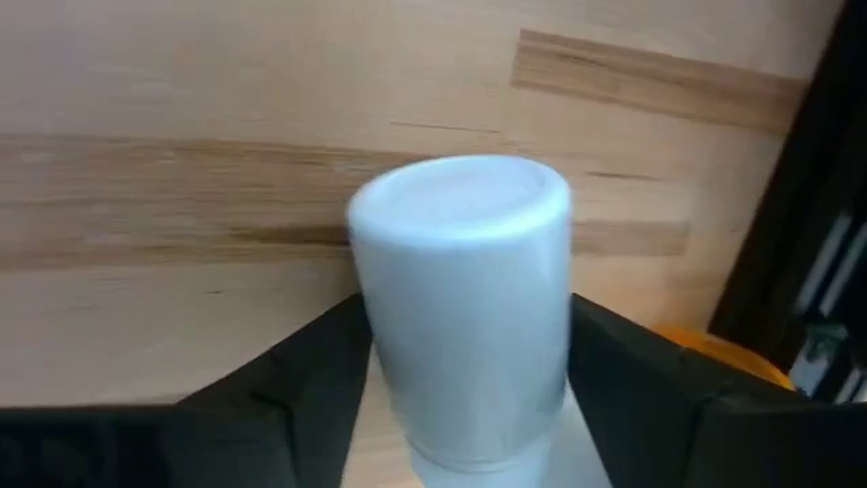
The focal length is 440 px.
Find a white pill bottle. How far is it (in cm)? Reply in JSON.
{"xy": [461, 293], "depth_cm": 8.1}
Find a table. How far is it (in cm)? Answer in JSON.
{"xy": [203, 161], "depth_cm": 9.7}
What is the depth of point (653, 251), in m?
0.150
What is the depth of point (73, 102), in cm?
8.5
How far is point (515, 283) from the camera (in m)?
0.081
